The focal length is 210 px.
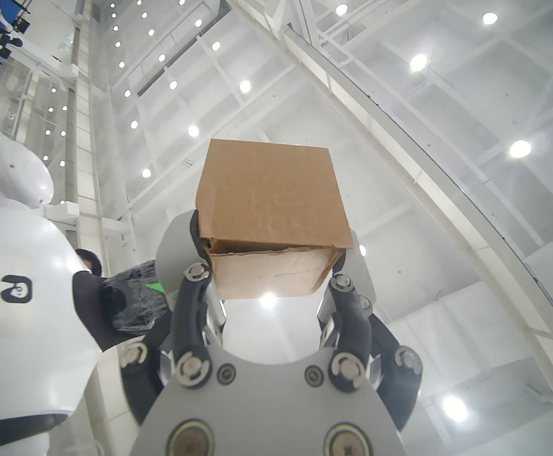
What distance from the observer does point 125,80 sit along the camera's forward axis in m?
4.880

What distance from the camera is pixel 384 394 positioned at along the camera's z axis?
0.208ft

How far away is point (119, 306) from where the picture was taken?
13.02 inches

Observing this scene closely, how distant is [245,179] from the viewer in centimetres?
12.2

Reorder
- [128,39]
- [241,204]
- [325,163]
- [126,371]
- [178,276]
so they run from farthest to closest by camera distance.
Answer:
1. [128,39]
2. [325,163]
3. [241,204]
4. [178,276]
5. [126,371]

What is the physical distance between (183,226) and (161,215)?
5.059 metres

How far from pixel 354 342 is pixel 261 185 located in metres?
0.089

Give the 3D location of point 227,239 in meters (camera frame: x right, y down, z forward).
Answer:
(-0.020, 0.004, 0.100)

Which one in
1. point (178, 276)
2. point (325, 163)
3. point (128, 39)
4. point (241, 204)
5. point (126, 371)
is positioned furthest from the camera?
point (128, 39)

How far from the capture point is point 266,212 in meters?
0.111

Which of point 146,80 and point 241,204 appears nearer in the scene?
point 241,204

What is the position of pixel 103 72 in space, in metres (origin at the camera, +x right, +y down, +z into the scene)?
(-4.508, -4.289, 5.142)

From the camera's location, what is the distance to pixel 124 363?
0.068 meters

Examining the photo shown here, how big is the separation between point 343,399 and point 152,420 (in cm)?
5.1

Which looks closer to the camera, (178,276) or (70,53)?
(178,276)

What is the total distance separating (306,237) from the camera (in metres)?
0.104

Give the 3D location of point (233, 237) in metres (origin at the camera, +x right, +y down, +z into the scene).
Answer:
(-0.018, 0.003, 0.101)

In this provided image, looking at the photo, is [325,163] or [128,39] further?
[128,39]

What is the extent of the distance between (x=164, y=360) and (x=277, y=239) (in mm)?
68

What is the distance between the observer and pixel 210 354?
0.207 ft

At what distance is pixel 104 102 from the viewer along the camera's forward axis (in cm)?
494.5

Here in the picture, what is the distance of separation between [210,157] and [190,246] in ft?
0.204

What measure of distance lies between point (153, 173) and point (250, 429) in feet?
17.861
